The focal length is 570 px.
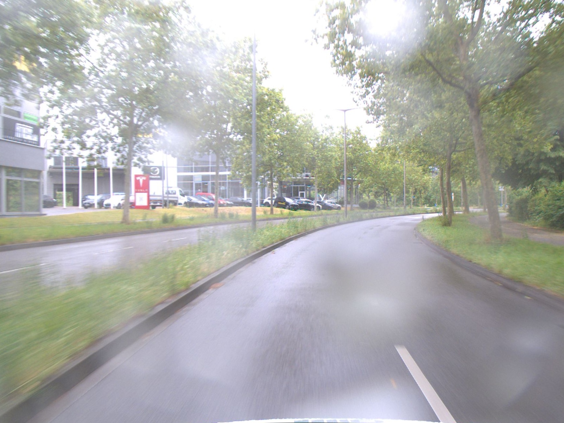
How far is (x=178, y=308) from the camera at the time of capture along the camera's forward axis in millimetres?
8373

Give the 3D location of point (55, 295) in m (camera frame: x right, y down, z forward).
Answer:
(-2.72, 0.96, 7.01)

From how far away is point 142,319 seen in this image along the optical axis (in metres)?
7.07

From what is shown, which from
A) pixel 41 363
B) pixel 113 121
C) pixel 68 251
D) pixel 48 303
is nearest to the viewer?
pixel 41 363

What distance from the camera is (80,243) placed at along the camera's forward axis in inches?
907

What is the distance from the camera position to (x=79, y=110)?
30.8 m

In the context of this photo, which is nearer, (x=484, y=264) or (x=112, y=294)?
(x=112, y=294)

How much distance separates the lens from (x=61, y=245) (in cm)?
2154

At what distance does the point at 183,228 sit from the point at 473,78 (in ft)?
65.4

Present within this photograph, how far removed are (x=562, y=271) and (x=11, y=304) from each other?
32.3 feet

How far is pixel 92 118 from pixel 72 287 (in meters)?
22.6

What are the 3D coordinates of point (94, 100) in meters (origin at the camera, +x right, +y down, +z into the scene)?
(-9.24, -5.24, 28.54)

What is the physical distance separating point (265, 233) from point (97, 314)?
15174mm

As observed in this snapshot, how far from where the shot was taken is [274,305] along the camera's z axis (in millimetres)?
9263

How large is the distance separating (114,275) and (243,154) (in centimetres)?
5056

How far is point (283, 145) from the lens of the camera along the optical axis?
191 ft

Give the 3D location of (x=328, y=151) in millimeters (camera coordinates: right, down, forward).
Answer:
(6029, -7328, 73046)

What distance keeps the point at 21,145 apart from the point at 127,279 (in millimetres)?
33480

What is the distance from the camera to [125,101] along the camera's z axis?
3145cm

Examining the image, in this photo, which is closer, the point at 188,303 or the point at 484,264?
the point at 188,303

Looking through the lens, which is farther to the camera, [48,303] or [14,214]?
[14,214]

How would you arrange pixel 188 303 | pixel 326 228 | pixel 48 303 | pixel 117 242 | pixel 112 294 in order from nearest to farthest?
pixel 48 303 → pixel 112 294 → pixel 188 303 → pixel 117 242 → pixel 326 228

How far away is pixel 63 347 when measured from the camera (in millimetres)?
5127
